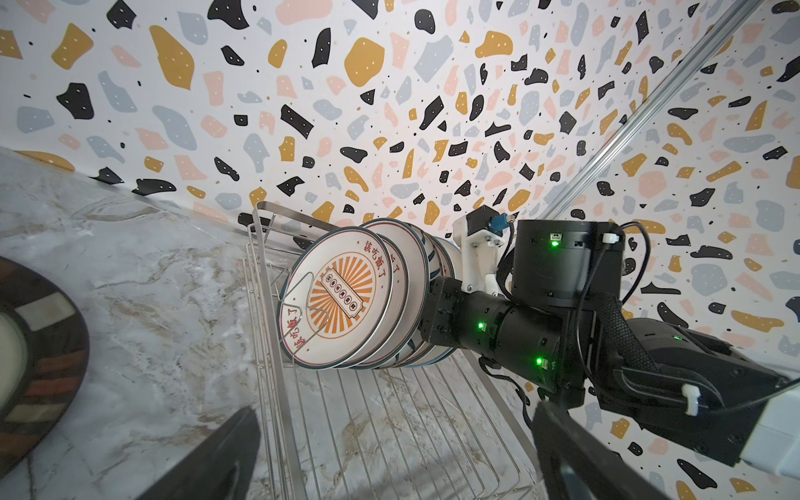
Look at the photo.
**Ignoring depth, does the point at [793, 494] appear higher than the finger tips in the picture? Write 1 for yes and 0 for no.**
0

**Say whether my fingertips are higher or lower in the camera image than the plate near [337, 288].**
Lower

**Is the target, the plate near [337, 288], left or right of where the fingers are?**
Left

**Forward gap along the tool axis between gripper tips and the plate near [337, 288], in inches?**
10.0 inches

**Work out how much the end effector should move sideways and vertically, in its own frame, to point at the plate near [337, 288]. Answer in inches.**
Left 3.0 inches, then down 4.4 inches

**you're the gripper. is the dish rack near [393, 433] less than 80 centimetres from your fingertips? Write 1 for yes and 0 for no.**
1

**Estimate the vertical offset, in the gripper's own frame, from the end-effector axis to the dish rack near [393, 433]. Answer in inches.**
Down 11.2 inches

